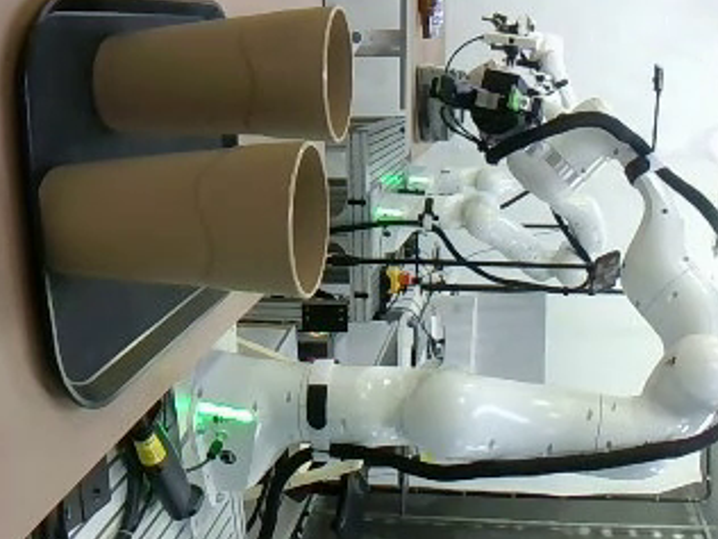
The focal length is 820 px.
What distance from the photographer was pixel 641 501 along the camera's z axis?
4.070m

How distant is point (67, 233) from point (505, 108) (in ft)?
2.658

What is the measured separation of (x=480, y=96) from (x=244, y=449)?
22.57 inches

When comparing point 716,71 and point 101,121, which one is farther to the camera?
point 716,71

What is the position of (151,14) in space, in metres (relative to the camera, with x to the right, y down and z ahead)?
(-0.149, -0.185, 0.566)

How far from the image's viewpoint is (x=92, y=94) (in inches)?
19.40

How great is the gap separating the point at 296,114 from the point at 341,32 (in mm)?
71

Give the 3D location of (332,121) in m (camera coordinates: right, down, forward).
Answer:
(-0.016, -0.089, 0.489)

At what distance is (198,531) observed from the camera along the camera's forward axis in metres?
1.063

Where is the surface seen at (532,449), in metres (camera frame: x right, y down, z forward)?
(0.216, 0.221, 0.991)

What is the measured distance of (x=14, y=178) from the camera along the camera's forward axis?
438mm

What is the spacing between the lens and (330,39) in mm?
469

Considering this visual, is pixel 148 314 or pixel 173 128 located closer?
pixel 173 128

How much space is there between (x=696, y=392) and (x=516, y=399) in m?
0.248

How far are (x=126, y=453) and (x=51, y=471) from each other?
390 millimetres

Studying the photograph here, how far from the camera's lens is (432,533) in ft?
13.094

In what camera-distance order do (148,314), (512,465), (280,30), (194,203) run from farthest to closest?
(512,465)
(148,314)
(280,30)
(194,203)

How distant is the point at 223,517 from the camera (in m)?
1.165

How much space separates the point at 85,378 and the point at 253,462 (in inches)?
21.42

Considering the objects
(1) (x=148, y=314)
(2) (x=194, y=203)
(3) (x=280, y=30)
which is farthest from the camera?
(1) (x=148, y=314)

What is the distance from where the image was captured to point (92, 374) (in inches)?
20.45

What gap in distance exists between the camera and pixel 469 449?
0.974 m

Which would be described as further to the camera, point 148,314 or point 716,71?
point 716,71
